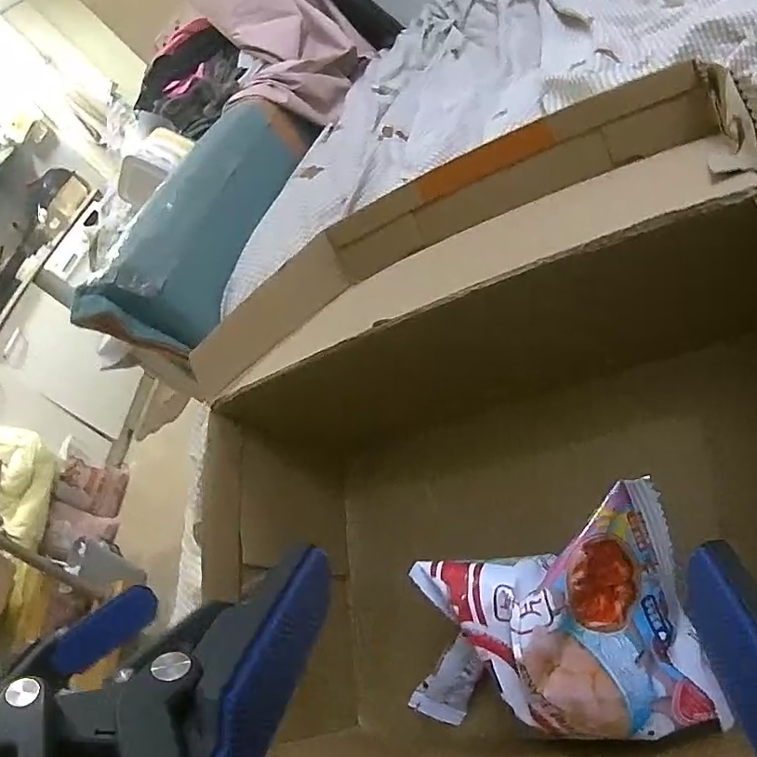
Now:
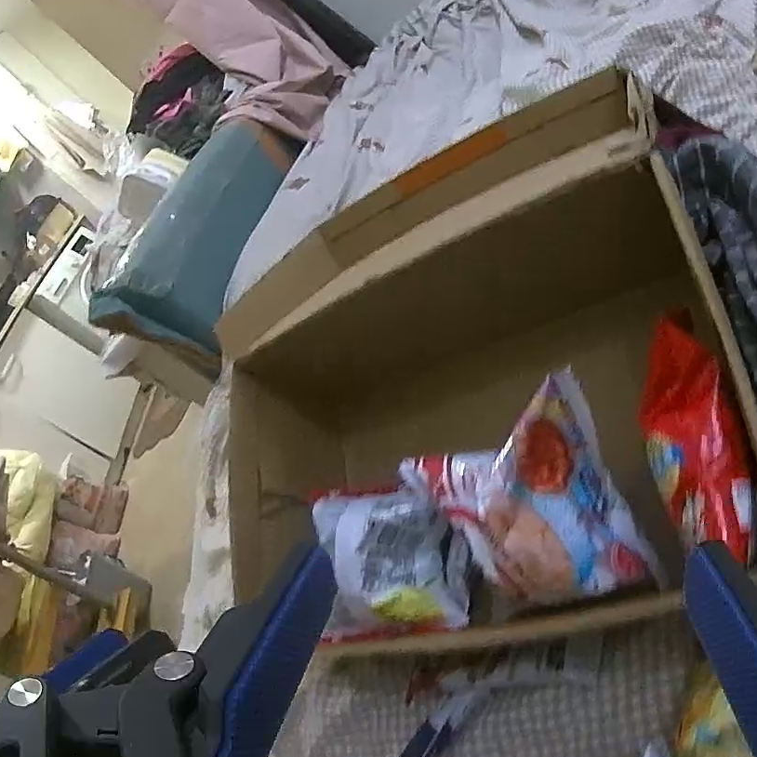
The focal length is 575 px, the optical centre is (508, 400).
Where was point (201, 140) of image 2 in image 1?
[210, 121]
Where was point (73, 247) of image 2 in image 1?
[85, 222]
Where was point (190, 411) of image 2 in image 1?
[190, 405]
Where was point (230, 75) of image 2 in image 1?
[245, 52]
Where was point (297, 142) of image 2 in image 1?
[313, 127]
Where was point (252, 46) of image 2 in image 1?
[270, 21]
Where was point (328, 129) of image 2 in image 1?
[348, 114]
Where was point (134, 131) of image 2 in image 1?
[141, 108]
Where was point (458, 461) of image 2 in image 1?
[488, 574]
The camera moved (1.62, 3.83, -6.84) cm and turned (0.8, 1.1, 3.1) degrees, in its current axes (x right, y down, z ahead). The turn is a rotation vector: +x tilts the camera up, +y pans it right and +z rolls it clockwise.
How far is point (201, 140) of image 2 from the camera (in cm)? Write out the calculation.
Same point in image 1: (210, 121)
Lens distortion: too large to triangulate
Depth ≈ 83.6 cm
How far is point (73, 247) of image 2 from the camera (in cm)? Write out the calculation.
Same point in image 1: (85, 222)
Lens distortion: too large to triangulate
Depth ≈ 224.5 cm
